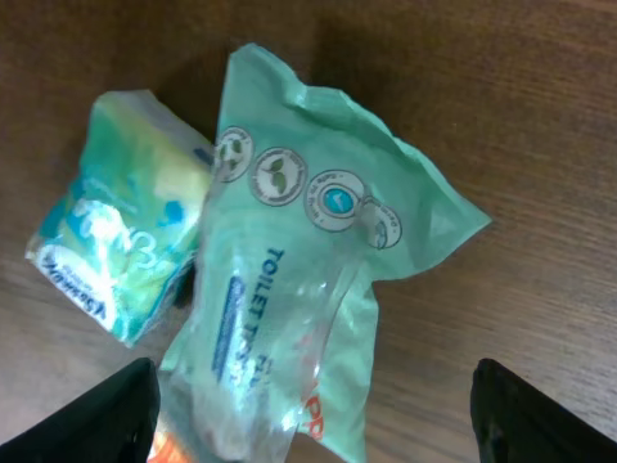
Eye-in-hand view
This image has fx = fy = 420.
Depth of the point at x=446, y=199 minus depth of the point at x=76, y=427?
2.7 cm
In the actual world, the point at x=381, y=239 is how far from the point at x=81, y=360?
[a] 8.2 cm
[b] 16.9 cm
b
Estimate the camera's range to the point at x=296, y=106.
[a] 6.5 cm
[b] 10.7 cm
b
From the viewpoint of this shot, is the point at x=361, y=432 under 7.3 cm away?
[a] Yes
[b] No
b
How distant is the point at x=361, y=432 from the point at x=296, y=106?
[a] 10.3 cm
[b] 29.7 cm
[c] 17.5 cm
a
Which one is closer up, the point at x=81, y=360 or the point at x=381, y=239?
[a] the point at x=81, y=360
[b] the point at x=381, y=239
b
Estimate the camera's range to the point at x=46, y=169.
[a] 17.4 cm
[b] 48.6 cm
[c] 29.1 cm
a
